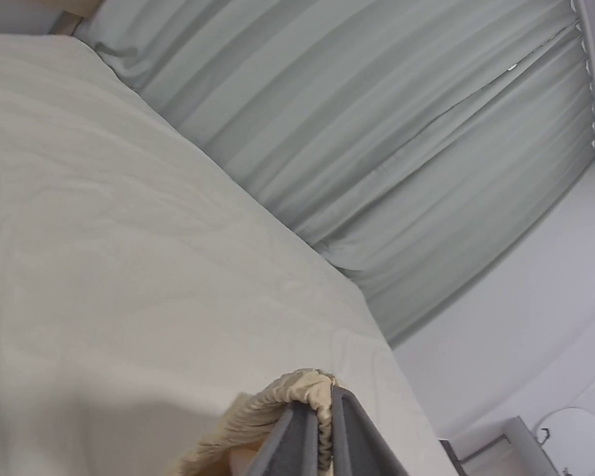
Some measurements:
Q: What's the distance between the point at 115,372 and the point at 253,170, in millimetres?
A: 1036mm.
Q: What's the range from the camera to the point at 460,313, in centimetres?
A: 173.7cm.
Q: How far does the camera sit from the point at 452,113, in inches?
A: 43.3in.
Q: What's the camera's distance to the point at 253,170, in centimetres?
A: 115.8cm.
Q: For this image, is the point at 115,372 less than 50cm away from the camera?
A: Yes.
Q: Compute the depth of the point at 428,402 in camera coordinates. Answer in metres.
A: 1.565m.
